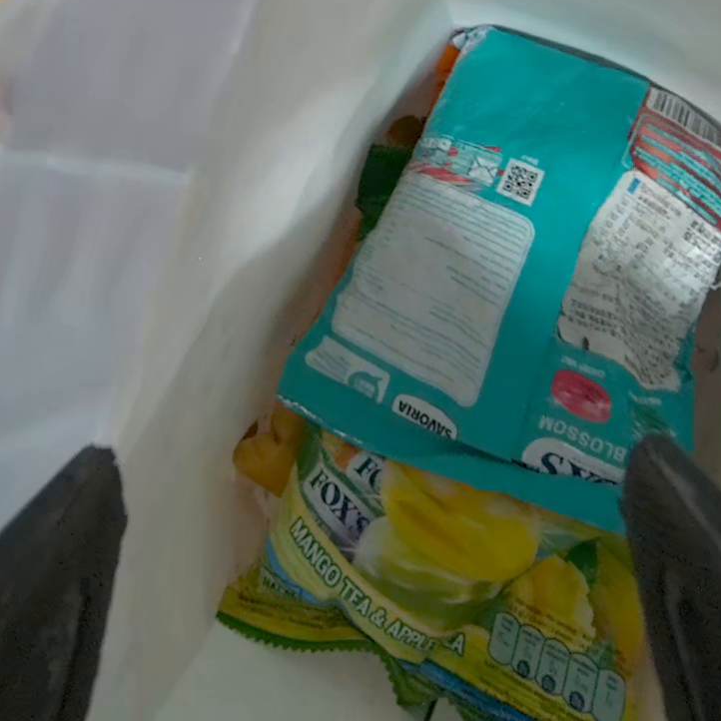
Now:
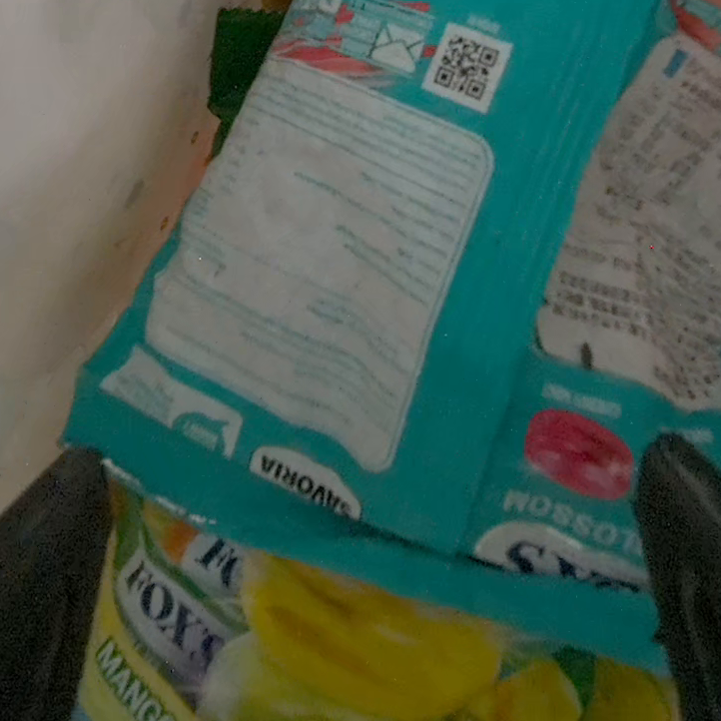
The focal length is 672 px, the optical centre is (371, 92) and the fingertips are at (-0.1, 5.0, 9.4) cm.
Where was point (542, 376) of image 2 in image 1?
[560, 352]
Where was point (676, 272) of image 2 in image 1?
[642, 310]
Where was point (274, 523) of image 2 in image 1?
[404, 444]
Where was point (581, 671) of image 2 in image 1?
[587, 561]
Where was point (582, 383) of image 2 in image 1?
[583, 358]
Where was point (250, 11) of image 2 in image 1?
[387, 147]
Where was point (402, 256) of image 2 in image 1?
[484, 281]
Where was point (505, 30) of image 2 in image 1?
[541, 163]
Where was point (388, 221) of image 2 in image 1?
[477, 262]
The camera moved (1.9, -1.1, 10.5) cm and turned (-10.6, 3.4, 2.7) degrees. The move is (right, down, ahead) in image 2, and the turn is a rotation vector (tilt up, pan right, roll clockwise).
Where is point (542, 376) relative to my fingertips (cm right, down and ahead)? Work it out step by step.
Match in image 1: (560, 352)
Lens distortion: small
Corrected for the turn = (560, 352) rotated by (10.6, -3.4, -2.7) degrees = (518, 207)
Shift in y = 207 - 376 = -169 px
Pixels from centre = 207 - 92 = 115 px
Depth = (focal length * move down - pixels from centre * move ahead) / shift = (672 * (-1.1) - 115 * 10.5) / (-169) = (-739.2 - 1207.5) / (-169) = -1946.7 / (-169) = 11.5 cm
Right of the camera ~ 2.9 cm
Down from the camera ~ 4.6 cm
Offset = (right, down, depth) - fingertips = (2.9, 4.6, 11.5) - (-0.1, 5.0, 9.4) = (3.0, -0.4, 2.1) cm
Between the fingers? no
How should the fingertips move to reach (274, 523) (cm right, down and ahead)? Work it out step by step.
Match in image 1: (404, 444)
Lens distortion: small
Corrected for the turn = (404, 444) rotated by (10.6, -3.4, -2.7) degrees = (376, 297)
Shift in y = 297 - 523 = -226 px
Pixels from centre = 297 - 92 = 205 px
Depth = (focal length * move down - pixels from centre * move ahead) / shift = (672 * (-1.1) - 205 * 10.5) / (-226) = (-739.2 - 2152.5) / (-226) = -2891.7 / (-226) = 12.8 cm
Right of the camera ~ -1.8 cm
Down from the camera ~ 7.7 cm
Offset = (right, down, depth) - fingertips = (-1.8, 7.7, 12.8) - (-0.1, 5.0, 9.4) = (-1.7, 2.7, 3.4) cm
Between the fingers? no
